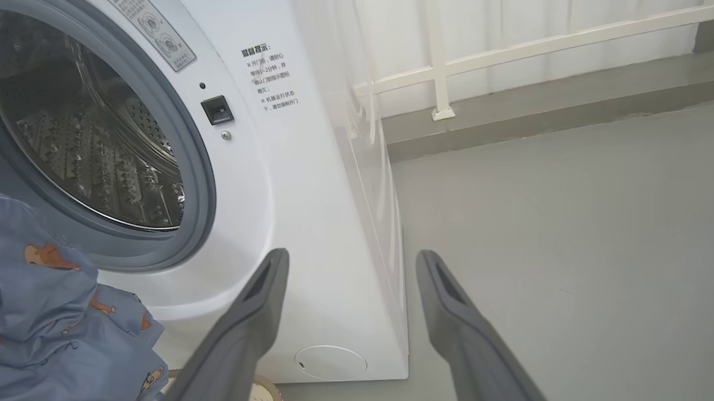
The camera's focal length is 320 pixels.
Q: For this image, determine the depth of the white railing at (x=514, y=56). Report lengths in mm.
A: 878
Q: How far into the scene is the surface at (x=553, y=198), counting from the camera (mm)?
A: 676
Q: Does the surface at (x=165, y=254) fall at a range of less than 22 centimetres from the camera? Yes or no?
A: No.
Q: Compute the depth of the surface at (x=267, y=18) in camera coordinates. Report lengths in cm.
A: 20.5
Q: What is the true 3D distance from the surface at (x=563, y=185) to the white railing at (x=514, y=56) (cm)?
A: 39.6
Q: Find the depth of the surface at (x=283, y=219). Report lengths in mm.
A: 300
